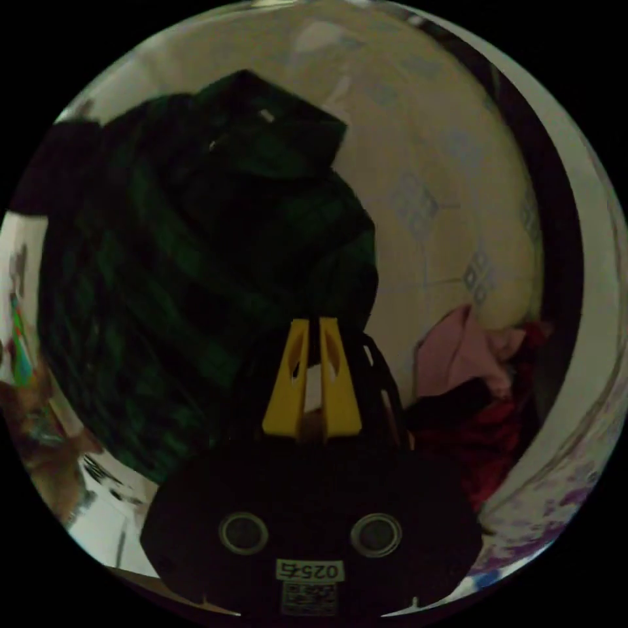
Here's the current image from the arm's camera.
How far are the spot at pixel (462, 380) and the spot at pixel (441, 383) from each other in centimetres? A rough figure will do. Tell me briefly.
Close to 4 centimetres.
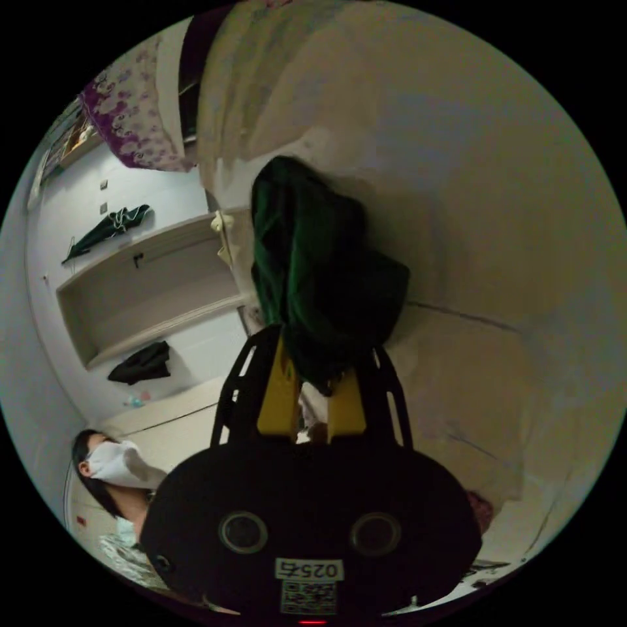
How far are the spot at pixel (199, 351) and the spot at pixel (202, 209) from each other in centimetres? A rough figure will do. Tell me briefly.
Close to 154 centimetres.
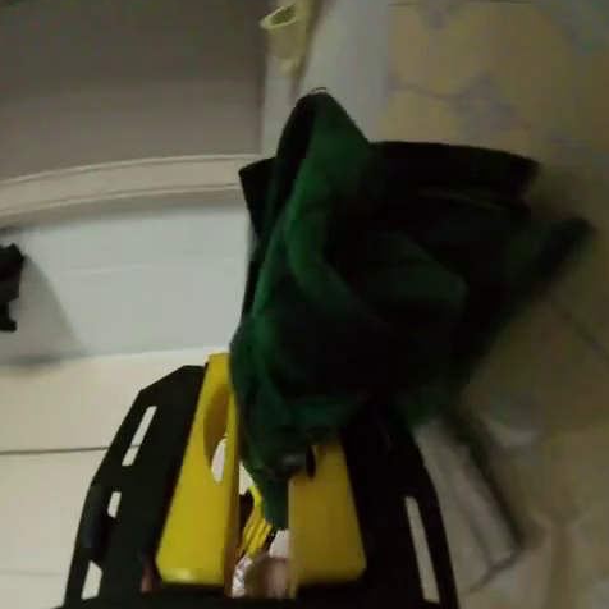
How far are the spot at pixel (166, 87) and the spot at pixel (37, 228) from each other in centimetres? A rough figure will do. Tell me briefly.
Close to 72 centimetres.
